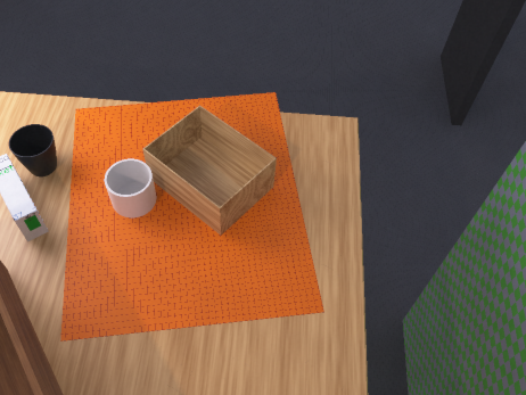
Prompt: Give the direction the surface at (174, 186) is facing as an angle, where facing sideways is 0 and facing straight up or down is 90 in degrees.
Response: about 0°

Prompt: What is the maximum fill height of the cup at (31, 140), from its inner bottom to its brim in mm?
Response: about 55 millimeters

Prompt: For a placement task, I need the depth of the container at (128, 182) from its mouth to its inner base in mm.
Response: about 51 millimeters

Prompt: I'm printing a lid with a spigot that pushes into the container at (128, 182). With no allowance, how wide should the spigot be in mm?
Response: about 60 millimeters

